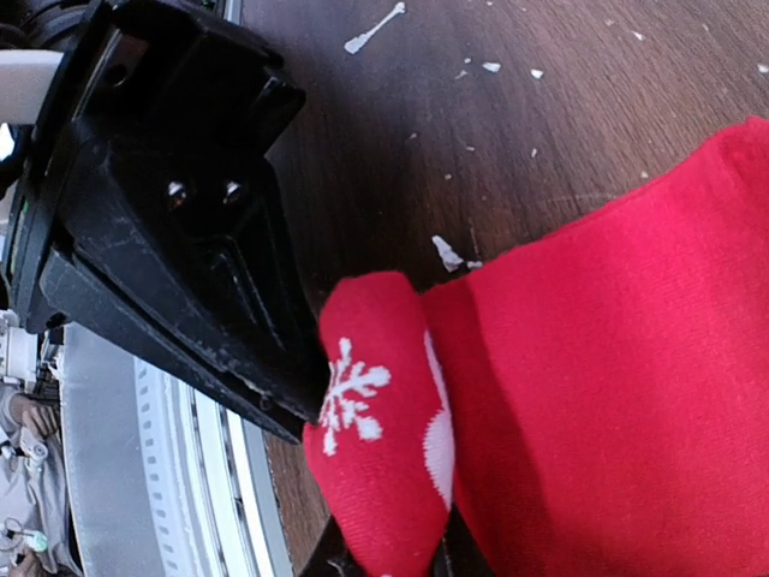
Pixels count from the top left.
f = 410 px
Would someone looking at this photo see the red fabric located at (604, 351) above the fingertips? Yes.
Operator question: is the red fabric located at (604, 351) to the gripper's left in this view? No.
